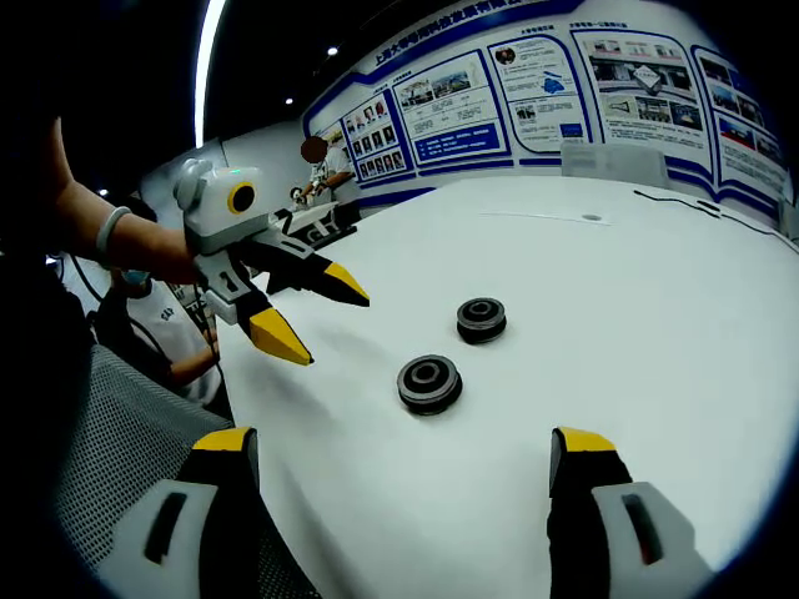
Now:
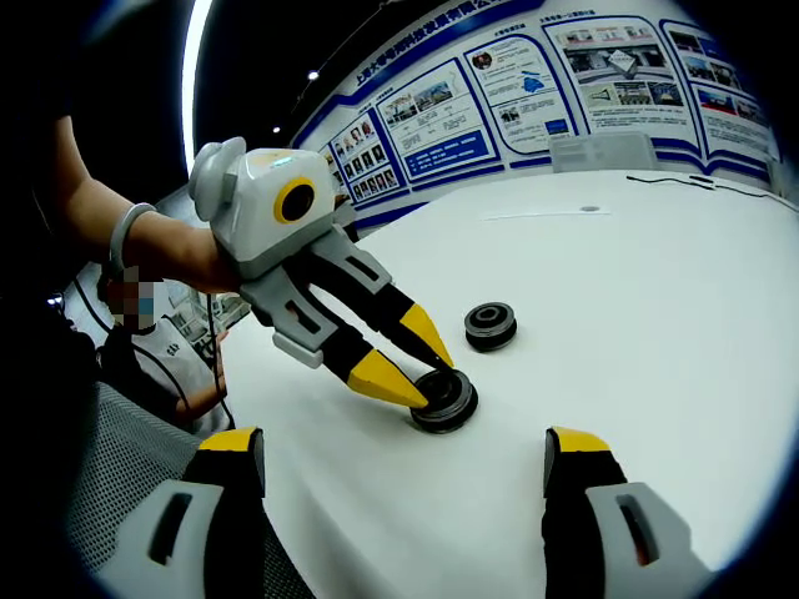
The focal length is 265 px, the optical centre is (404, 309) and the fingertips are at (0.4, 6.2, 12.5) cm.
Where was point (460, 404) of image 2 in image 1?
[446, 388]
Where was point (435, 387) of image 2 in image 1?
[422, 372]
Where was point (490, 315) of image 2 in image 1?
[482, 309]
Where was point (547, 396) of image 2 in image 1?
[536, 389]
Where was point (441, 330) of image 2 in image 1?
[433, 318]
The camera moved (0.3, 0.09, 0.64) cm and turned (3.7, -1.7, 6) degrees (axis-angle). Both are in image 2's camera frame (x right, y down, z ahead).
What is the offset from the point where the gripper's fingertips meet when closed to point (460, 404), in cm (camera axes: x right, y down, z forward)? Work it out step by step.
Match in image 1: (446, 388)
Lens distortion: small
With the camera's turn undone = (446, 388) rotated by (-3.7, 1.7, -6) degrees = (464, 402)
Parallax in x = 464 − 460 = 4 px, too small to triangulate
Depth ≈ 14.4 cm
Right of the camera ≈ 3.3 cm
Down from the camera ≈ 5.5 cm
Offset = (right, down, depth) − fingertips = (3.3, 5.5, 14.4) − (0.4, 6.2, 12.5) = (2.9, -0.7, 1.9) cm
Between the fingers? no
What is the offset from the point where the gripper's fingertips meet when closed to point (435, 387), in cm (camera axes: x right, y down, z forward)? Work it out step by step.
Match in image 1: (422, 372)
Lens distortion: small
With the camera's turn undone = (422, 372) rotated by (-3.7, 1.7, -6) degrees = (438, 388)
Parallax in x = 438 − 435 = 3 px, too small to triangulate
Depth ≈ 15.9 cm
Right of the camera ≈ 1.9 cm
Down from the camera ≈ 4.9 cm
Offset = (right, down, depth) − fingertips = (1.9, 4.9, 15.9) − (0.4, 6.2, 12.5) = (1.5, -1.3, 3.4) cm
Between the fingers? no
